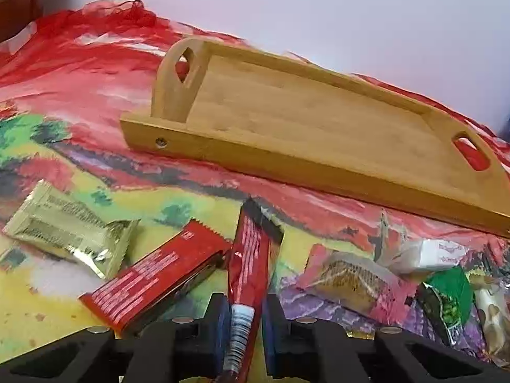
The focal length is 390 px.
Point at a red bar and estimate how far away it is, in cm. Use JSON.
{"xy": [158, 279], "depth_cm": 18.0}
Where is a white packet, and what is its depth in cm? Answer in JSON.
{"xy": [429, 253], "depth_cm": 21.6}
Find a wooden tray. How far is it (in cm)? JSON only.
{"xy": [304, 125], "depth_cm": 35.7}
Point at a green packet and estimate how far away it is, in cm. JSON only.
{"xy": [447, 303], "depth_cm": 20.7}
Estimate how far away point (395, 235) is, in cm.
27.4
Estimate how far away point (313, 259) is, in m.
0.236
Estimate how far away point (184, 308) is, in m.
0.190
